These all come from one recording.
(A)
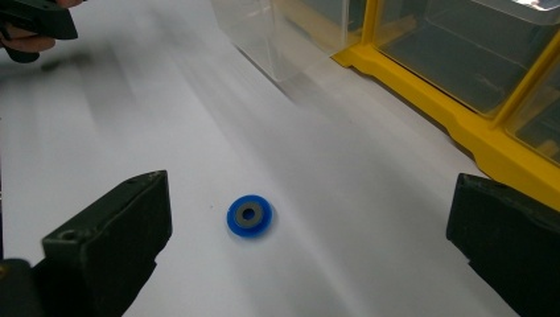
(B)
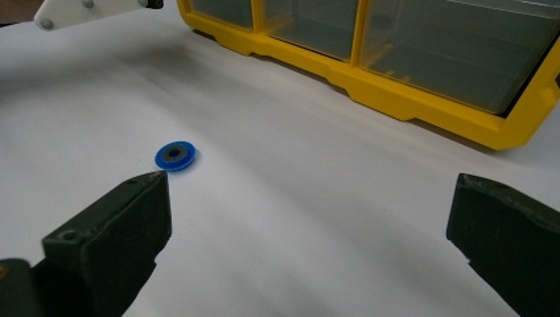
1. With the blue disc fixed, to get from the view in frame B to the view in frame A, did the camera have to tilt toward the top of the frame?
Yes
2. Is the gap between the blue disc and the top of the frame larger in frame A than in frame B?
Yes
